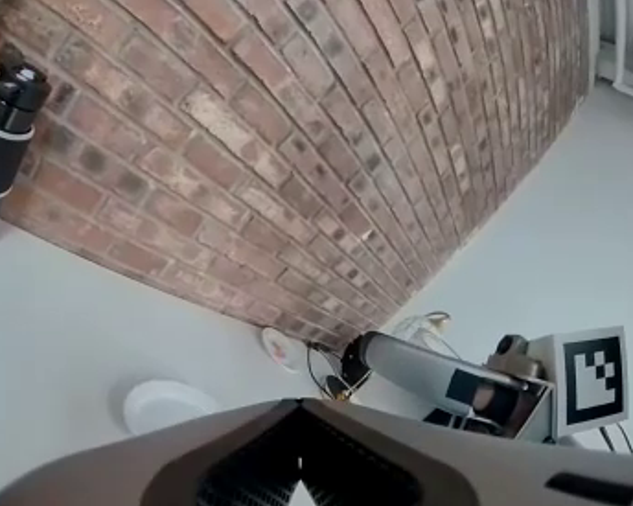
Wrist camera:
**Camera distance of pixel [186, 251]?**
About 525 mm from the camera.

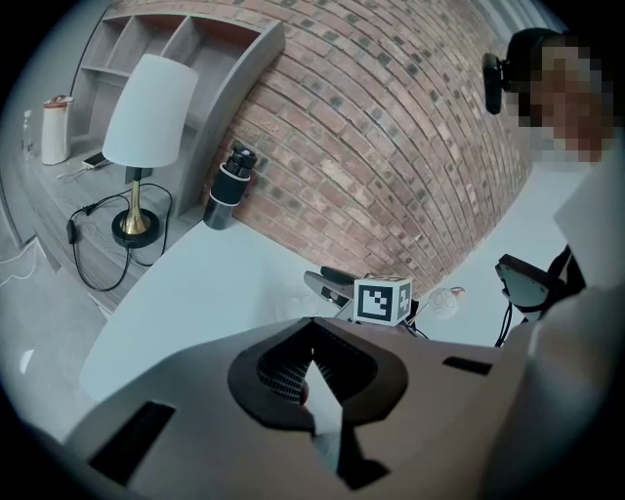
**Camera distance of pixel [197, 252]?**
About 331 mm from the camera.

